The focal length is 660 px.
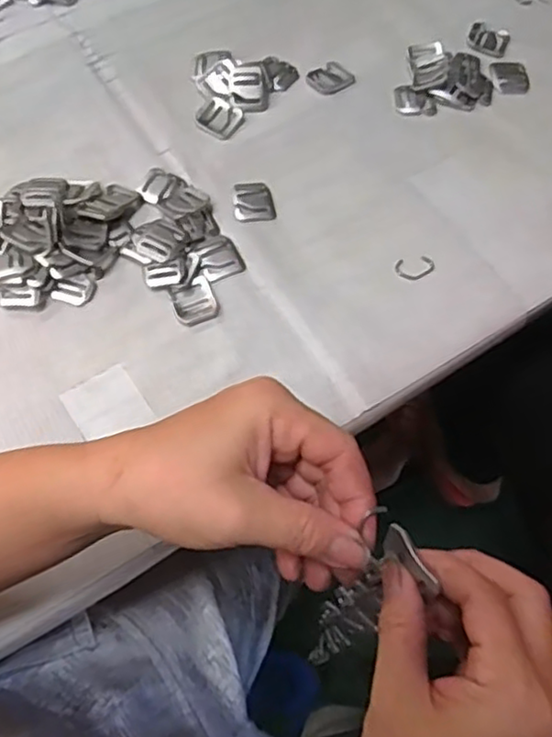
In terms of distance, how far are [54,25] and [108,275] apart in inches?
10.72

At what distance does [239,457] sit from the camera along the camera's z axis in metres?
0.263

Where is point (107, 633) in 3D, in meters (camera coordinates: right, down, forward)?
(-0.113, 0.178, 0.444)

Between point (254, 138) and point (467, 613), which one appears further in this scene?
point (254, 138)

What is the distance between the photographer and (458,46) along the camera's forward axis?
0.586m

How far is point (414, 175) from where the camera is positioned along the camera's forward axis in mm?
530

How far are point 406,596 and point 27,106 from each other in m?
0.485

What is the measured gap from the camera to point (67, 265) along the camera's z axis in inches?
18.43

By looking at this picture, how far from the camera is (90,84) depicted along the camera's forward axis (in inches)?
22.12

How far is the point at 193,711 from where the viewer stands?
45.5 centimetres

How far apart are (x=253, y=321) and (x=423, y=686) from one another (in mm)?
275

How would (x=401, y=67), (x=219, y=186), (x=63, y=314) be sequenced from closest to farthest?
(x=63, y=314) → (x=219, y=186) → (x=401, y=67)

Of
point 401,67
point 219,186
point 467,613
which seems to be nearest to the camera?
point 467,613

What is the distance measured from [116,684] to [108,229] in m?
0.311

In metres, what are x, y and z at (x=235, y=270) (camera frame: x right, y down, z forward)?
(-0.030, -0.072, 0.485)

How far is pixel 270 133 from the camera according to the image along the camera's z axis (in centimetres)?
54.2

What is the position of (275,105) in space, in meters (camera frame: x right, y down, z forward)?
(0.000, -0.221, 0.556)

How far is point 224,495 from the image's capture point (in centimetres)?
25.8

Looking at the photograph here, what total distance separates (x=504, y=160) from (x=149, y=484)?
427 millimetres

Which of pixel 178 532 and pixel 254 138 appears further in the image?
pixel 254 138

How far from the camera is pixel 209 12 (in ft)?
1.964

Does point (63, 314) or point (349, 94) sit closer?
point (63, 314)

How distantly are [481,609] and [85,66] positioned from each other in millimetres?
530
